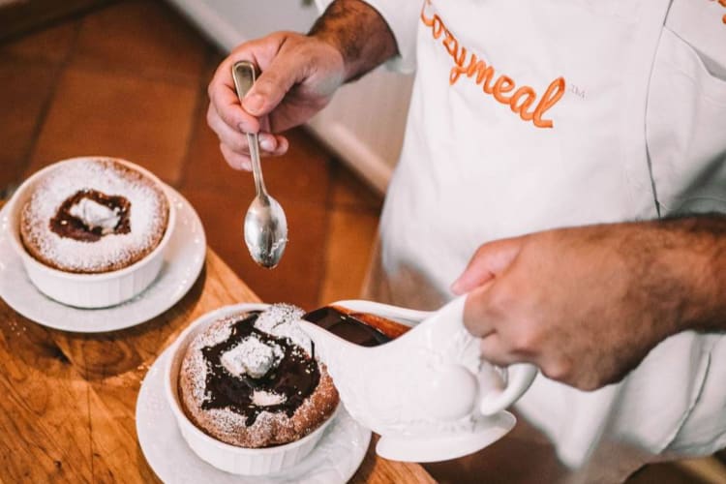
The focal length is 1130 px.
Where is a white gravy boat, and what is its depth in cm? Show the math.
Location: (423, 383)
Edge pixels: (301, 325), (514, 418)
Span in the image = √((514 − 301)² + (418 − 325)²) = 232 px
True span ≈ 14.5 cm
Depth = focal length × true span ÷ span in the image = 1130 × 14.5 ÷ 232 = 70.6 cm
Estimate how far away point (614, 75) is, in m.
0.815
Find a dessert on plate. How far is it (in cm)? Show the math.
Location: (256, 379)
Edge pixels: (180, 366), (337, 395)
Span in the image = √((337 − 180)² + (395 − 366)²) = 160 px
True span ≈ 11.6 cm
Depth = focal length × true span ÷ span in the image = 1130 × 11.6 ÷ 160 = 81.9 cm
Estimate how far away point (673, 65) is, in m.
0.791
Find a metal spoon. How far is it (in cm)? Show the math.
Location: (263, 204)
Edge pixels: (242, 61), (271, 268)
Span in the image = √((271 − 242)² + (268 − 61)²) = 209 px
True span ≈ 16.8 cm
Depth = focal length × true span ÷ span in the image = 1130 × 16.8 ÷ 209 = 90.8 cm
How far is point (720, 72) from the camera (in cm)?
78.1
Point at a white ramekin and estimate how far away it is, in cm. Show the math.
Location: (216, 446)
Edge pixels: (177, 338), (268, 473)
Span in the image = √((268 − 177)² + (473 − 338)²) = 163 px
True span ≈ 11.6 cm
Depth = focal length × true span ÷ span in the image = 1130 × 11.6 ÷ 163 = 80.4 cm
